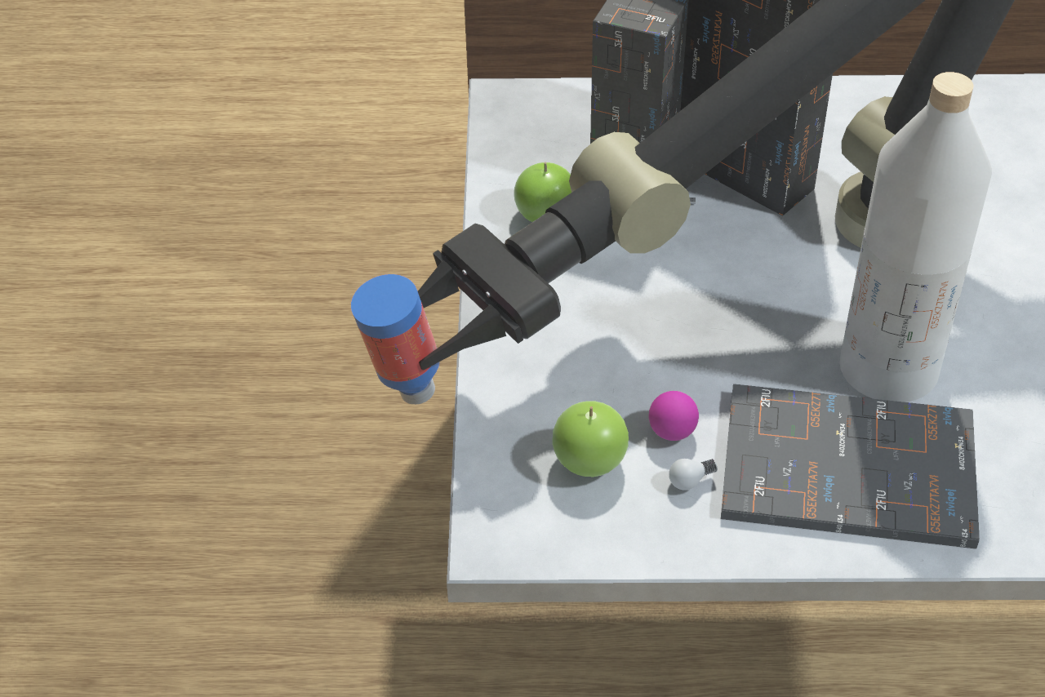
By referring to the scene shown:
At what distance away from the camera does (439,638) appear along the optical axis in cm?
196.9

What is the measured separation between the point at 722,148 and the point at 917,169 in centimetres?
18.2

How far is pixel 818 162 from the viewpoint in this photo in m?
1.55

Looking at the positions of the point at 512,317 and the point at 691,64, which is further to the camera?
the point at 691,64

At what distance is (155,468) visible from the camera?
7.108ft

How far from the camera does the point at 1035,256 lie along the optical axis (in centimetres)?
150.4

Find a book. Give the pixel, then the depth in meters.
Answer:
(851, 466), 1.312 meters

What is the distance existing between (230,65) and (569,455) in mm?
1726

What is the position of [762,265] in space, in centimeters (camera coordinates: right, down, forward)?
(22.9, -7.9, 150.1)

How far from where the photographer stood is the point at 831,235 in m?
1.53

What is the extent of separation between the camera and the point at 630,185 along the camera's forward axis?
51.56 inches

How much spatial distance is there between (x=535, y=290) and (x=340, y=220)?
1288 mm

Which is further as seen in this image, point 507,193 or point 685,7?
point 507,193

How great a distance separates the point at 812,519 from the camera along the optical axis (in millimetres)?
1274

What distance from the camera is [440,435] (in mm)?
2202

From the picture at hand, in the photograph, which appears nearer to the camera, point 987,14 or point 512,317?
point 512,317

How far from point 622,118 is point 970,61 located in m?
0.32

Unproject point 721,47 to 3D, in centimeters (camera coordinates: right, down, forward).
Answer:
(18.7, -28.3, 147.7)
